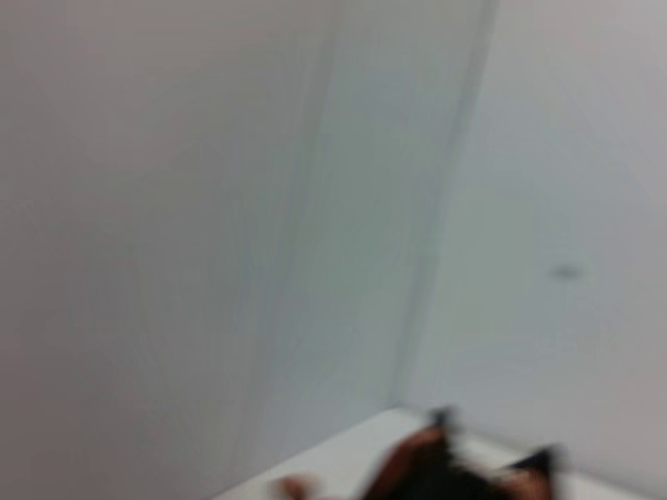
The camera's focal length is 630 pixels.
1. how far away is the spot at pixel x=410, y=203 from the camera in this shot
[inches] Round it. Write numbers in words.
Thirty-four inches.
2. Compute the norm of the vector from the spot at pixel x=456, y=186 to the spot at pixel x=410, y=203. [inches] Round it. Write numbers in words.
Six inches.
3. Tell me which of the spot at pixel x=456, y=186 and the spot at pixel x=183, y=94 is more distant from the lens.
The spot at pixel x=456, y=186.
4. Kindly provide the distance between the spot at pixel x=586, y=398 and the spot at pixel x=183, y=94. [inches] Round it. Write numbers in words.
Twenty-eight inches.
